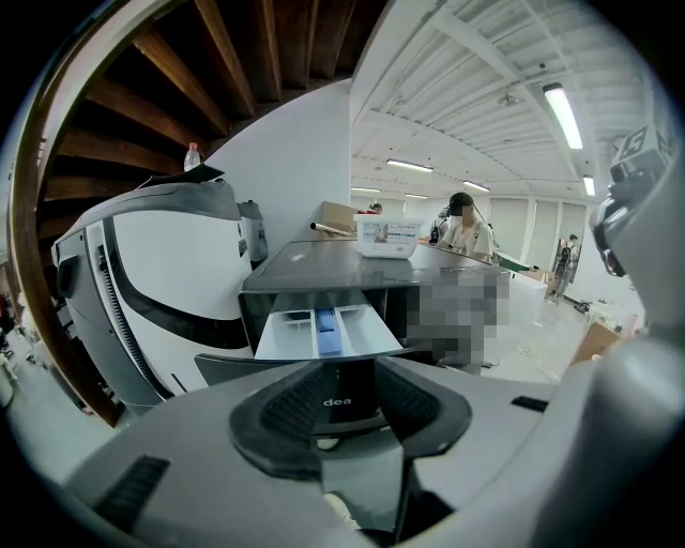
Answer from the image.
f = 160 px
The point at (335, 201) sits 1511mm from the camera.
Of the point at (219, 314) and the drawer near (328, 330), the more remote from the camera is the point at (219, 314).
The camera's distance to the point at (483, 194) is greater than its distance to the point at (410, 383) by 3642mm.
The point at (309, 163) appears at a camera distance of 1296mm.
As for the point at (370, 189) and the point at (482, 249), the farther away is the point at (370, 189).
